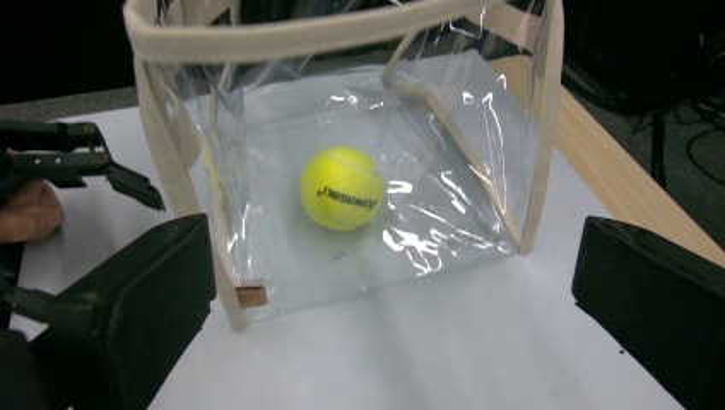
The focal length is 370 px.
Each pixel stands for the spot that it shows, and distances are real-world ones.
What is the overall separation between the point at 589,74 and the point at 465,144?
4.643 ft

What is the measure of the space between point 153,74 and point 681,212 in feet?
1.54

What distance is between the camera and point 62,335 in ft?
0.17

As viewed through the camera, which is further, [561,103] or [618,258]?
[561,103]

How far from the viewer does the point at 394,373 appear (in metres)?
0.26

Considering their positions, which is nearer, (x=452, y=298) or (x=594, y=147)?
(x=452, y=298)

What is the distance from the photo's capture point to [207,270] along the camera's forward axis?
84mm

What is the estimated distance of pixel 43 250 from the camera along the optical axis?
29.8cm

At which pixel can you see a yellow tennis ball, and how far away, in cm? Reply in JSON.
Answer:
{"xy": [339, 190], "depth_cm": 27.4}

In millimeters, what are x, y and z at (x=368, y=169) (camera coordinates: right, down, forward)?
(6, -28, 287)

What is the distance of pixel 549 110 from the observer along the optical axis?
0.24 m

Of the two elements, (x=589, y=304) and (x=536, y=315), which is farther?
(x=536, y=315)

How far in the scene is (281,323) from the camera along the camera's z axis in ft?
0.90

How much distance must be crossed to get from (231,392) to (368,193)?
16.6cm

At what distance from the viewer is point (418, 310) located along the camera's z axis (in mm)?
285

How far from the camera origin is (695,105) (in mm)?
1442

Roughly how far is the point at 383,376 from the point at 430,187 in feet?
0.58

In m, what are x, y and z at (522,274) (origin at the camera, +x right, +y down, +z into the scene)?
(0.134, 0.057, 0.307)
